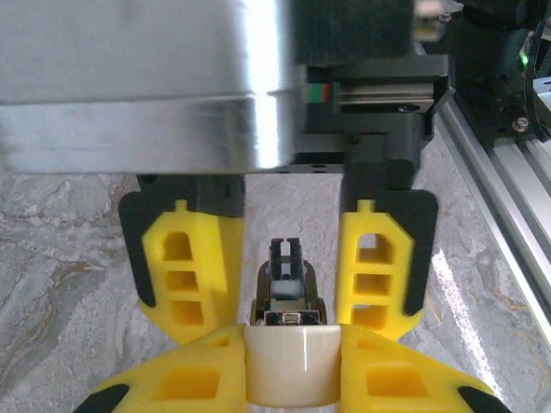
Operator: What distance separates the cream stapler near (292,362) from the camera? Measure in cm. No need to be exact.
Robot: 7 centimetres
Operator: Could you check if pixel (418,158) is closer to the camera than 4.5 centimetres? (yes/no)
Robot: no
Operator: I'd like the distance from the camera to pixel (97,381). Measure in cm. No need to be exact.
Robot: 27 centimetres
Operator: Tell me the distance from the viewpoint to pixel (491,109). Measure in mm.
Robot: 340 millimetres
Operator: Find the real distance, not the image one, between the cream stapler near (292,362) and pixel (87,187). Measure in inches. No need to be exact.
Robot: 14 inches
